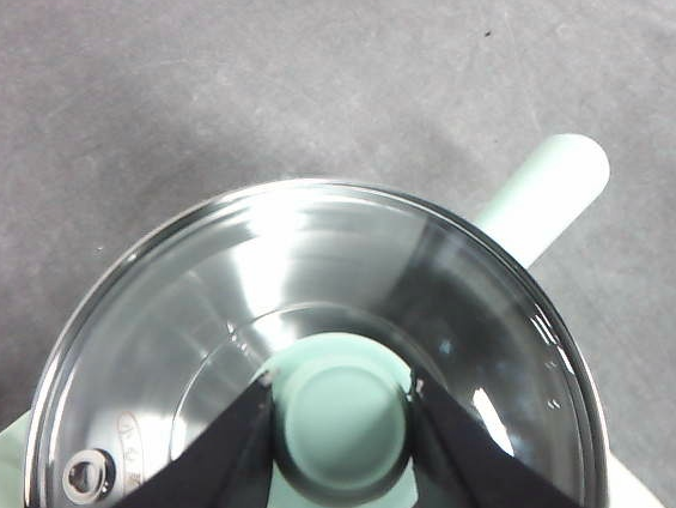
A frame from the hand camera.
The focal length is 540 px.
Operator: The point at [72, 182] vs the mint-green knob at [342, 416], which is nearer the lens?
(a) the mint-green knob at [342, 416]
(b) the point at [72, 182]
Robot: a
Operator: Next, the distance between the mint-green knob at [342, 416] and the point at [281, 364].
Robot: 1.9 centimeters
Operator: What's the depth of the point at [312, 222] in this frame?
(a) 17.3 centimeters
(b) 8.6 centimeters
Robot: a
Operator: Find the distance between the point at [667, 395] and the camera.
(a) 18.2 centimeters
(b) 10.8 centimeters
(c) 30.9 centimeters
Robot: c
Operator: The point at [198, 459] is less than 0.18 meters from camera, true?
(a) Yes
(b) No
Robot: a
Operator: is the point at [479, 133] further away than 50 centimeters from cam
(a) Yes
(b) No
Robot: b
